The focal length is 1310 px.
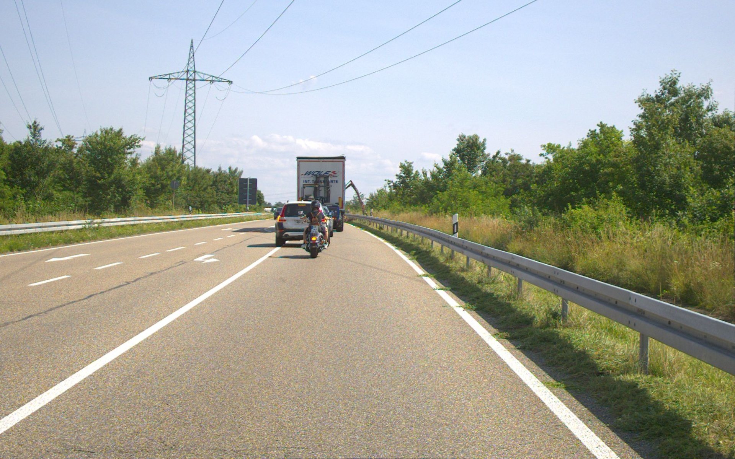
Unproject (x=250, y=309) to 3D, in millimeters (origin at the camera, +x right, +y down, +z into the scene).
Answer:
(-1558, 1142, 17821)

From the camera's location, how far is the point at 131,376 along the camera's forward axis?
35.8 ft

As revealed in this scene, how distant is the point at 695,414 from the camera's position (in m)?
8.59

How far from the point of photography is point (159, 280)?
2381cm

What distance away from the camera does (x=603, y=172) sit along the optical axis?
4622 cm

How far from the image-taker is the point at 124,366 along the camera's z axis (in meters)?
11.6

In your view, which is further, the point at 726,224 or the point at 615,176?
the point at 615,176

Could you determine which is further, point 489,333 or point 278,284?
point 278,284

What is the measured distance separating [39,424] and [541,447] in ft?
10.9

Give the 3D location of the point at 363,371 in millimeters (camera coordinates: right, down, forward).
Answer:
(-18, 1271, 11440)

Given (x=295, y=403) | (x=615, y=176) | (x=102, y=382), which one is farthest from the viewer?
(x=615, y=176)

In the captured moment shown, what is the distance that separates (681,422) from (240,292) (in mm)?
13161

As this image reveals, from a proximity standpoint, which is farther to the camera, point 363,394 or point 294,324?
point 294,324

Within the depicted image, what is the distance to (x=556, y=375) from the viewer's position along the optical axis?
11259mm

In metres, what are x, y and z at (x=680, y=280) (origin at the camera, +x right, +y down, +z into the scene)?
(5.74, 1.01, 23.90)

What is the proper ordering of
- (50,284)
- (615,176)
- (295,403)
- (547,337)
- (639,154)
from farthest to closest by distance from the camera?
(615,176) → (639,154) → (50,284) → (547,337) → (295,403)

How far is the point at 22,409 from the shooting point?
9.23 metres

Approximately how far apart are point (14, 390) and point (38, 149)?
60.9m

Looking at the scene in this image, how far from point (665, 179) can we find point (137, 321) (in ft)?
89.6

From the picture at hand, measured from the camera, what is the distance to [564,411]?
30.7 ft

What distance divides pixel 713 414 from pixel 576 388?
193 cm

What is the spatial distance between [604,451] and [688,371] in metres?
3.05

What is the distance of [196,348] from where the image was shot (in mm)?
13053
